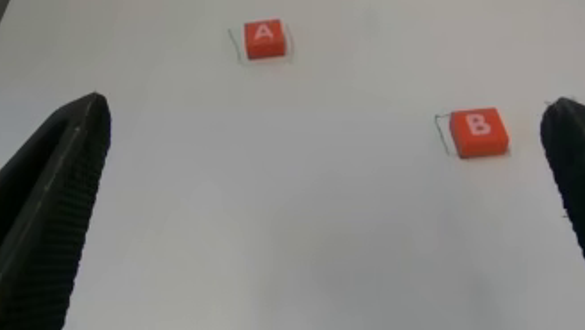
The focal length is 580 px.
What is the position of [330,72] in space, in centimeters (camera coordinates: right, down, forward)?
(2.9, -7.2, 44.1)

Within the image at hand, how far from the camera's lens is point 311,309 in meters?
0.319

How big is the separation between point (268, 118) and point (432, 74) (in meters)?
0.128

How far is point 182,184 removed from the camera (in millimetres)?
382

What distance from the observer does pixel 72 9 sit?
523 millimetres

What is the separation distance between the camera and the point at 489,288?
1.050 ft

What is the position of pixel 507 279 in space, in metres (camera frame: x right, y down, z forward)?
(0.118, 0.062, 0.323)

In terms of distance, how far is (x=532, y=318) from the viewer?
1.012 feet

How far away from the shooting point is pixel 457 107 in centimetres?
40.7

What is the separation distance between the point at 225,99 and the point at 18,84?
176 millimetres

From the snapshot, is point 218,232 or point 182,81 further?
point 182,81

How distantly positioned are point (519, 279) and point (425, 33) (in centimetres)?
21.8

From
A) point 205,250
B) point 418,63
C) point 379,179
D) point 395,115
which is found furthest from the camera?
point 418,63

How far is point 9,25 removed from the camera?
0.513 m

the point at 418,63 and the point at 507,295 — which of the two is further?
the point at 418,63

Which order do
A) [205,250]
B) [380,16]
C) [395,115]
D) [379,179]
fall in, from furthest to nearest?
[380,16] > [395,115] > [379,179] > [205,250]

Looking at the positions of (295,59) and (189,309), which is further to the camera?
(295,59)

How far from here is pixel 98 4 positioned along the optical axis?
0.524 metres

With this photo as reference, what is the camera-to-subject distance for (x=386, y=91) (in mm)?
422

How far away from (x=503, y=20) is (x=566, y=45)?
2.04 inches

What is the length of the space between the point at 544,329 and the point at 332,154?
163mm

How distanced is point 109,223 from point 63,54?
0.627 ft

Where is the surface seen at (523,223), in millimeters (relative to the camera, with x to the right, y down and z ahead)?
(136, 34, 344)
